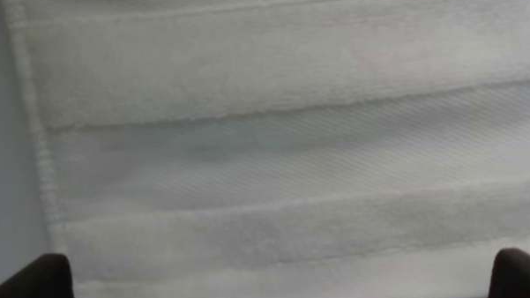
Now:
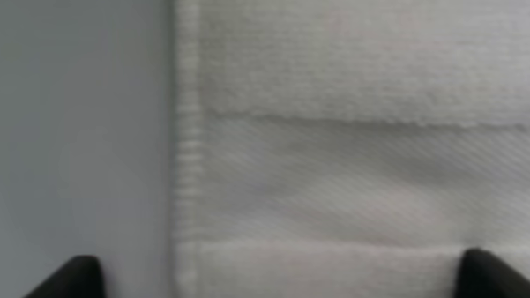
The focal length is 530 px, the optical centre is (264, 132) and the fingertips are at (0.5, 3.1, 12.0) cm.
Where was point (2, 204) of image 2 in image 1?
out of view
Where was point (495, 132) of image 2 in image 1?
[244, 118]
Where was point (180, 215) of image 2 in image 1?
[45, 205]
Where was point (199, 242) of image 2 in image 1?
[64, 223]
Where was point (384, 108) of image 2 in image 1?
[163, 111]
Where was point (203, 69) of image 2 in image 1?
[38, 100]
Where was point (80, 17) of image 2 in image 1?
out of view
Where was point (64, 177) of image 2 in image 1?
out of view
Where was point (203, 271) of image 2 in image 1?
[70, 244]
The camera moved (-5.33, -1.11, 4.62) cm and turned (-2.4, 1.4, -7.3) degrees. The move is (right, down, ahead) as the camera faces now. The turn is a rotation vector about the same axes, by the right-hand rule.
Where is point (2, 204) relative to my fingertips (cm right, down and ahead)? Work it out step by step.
Same point in image 1: out of view, so can't triangulate
Depth ~ 11.6 cm
Right of the camera = (x - centre x) * depth / focal length = (2 - 264) * 11.6 / 530 = -5.7 cm
Down from the camera = (y - centre y) * depth / focal length = (204 - 132) * 11.6 / 530 = 1.6 cm
Offset = (right, down, depth) - fingertips = (-5.7, 1.6, 11.6) - (0.5, 3.1, 12.0) = (-6.2, -1.5, -0.4) cm
Between the fingers? no
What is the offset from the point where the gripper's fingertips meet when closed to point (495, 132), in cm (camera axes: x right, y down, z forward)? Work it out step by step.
Same point in image 1: (244, 118)
Lens distortion: small
Corrected for the turn = (244, 118) rotated by (2.4, -1.4, 7.3) degrees = (234, 93)
Parallax in x = 234 - 495 = -261 px
Pixels from centre = 234 - 264 = -30 px
Depth = (focal length * move right - pixels from centre * move ahead) / parallax = (530 * (-5.33) - (-30) * 4.62) / (-261) = (-2824.9 - (-138.6)) / (-261) = -2686.3 / (-261) = 10.3 cm
Right of the camera = (x - centre x) * depth / focal length = (495 - 264) * 10.3 / 530 = 4.5 cm
Down from the camera = (y - centre y) * depth / focal length = (132 - 132) * 10.3 / 530 = 0.0 cm
Offset = (right, down, depth) - fingertips = (4.5, 0.0, 10.3) - (0.5, 3.1, 12.0) = (4.0, -3.1, -1.7) cm
Between the fingers? no
